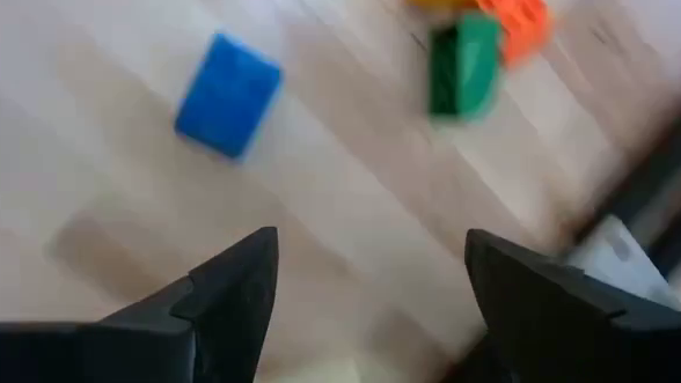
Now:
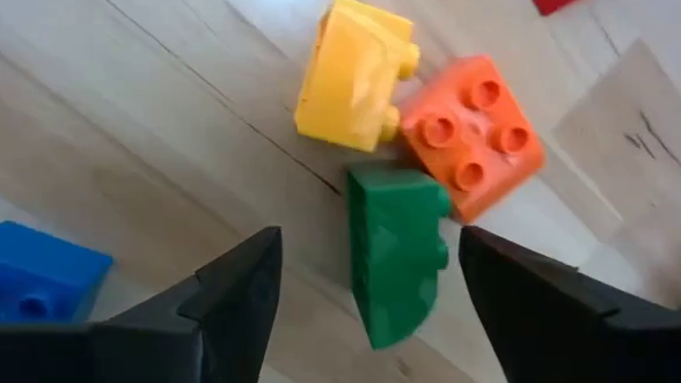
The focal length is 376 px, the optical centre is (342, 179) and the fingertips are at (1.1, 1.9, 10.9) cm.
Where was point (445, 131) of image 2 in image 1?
out of view
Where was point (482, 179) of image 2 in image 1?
[520, 30]
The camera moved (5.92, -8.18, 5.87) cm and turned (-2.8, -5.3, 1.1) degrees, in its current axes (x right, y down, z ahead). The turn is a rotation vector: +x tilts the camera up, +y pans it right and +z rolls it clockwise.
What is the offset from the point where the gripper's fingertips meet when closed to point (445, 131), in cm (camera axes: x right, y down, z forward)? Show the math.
In image 1: out of view, so can't triangulate
Depth by eye ≈ 10.4 cm
Right of the camera = (x - centre x) * depth / focal length = (445 - 342) * 10.4 / 376 = 2.8 cm
Down from the camera = (y - centre y) * depth / focal length = (131 - 179) * 10.4 / 376 = -1.3 cm
Offset = (right, down, depth) - fingertips = (2.8, -1.3, 10.4) - (1.1, 1.9, 10.9) = (1.7, -3.2, -0.5) cm
Between the fingers? no
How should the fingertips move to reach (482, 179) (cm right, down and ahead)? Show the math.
In image 1: (520, 30)
Lens distortion: small
Corrected for the turn = (520, 30) rotated by (2.8, 5.3, -1.1) degrees = (566, -4)
Parallax in y = -4 - 179 = -183 px
Pixels from centre = -4 - 179 = -183 px
Depth = (focal length * move down - pixels from centre * move ahead) / parallax = (376 * (-8.18) - (-183) * 5.87) / (-183) = (-3075.68 - (-1074.21)) / (-183) = -2001.47 / (-183) = 10.9 cm
Right of the camera = (x - centre x) * depth / focal length = (482 - 342) * 10.9 / 376 = 4.1 cm
Down from the camera = (y - centre y) * depth / focal length = (179 - 179) * 10.9 / 376 = 0.0 cm
Offset = (right, down, depth) - fingertips = (4.1, 0.0, 10.9) - (1.1, 1.9, 10.9) = (3.0, -1.9, 0.0) cm
Between the fingers? maybe
